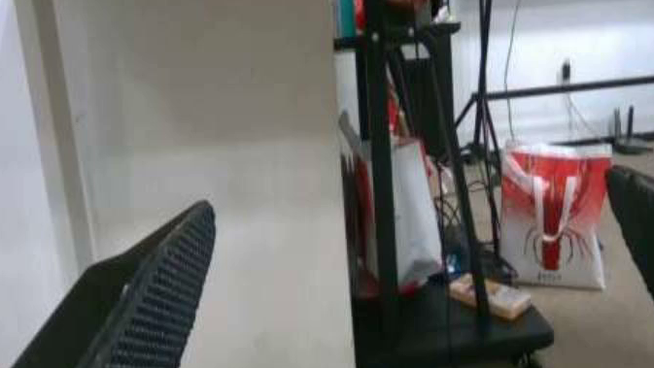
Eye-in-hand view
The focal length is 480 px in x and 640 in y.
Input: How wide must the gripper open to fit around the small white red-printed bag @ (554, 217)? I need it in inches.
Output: approximately 10.4 in
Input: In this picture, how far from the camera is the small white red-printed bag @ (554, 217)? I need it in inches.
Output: approximately 52.0 in
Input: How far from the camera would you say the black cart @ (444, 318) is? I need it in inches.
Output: approximately 42.6 in
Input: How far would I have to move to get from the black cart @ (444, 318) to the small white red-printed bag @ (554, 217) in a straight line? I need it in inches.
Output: approximately 17.5 in
